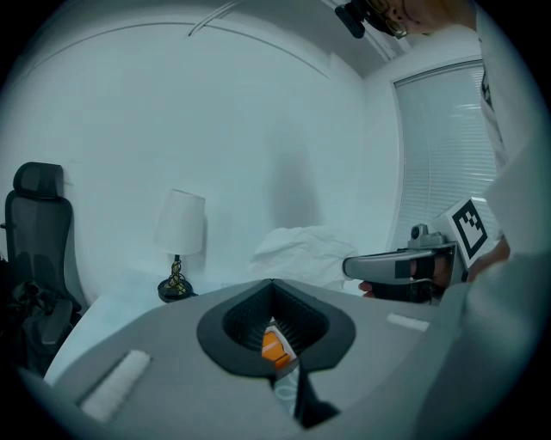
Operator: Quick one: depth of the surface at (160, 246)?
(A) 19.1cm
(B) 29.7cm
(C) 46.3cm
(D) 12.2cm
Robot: (B) 29.7cm
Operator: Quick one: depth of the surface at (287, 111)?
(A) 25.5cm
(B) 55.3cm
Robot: (B) 55.3cm
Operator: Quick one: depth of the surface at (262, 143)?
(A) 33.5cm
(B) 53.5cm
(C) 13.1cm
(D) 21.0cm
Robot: (B) 53.5cm
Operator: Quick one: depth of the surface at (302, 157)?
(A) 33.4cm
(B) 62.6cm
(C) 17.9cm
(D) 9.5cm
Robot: (B) 62.6cm
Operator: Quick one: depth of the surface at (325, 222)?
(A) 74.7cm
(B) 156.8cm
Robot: (A) 74.7cm
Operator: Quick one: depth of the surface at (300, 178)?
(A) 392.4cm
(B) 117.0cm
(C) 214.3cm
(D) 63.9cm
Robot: (D) 63.9cm
